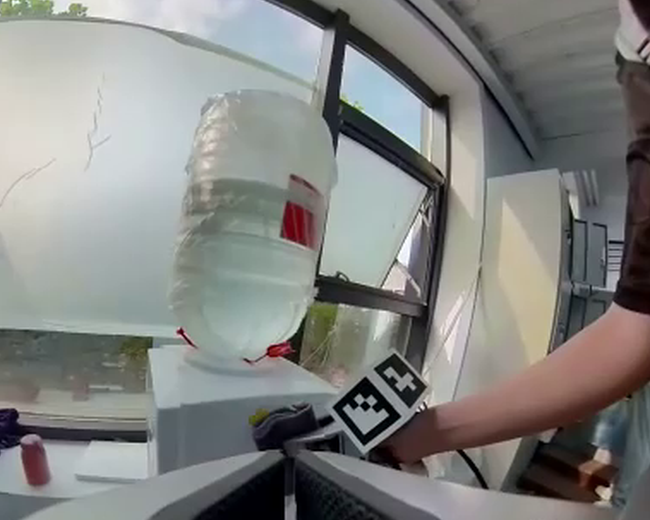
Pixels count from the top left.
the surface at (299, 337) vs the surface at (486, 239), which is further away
the surface at (486, 239)
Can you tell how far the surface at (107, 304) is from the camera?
2.3 ft
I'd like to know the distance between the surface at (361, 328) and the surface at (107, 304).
4.0 ft
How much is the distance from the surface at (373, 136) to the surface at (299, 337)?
3.5 ft
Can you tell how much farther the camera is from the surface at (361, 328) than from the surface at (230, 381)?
3.6 ft
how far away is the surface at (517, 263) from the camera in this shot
4.1 ft
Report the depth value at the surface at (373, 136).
4.4 ft
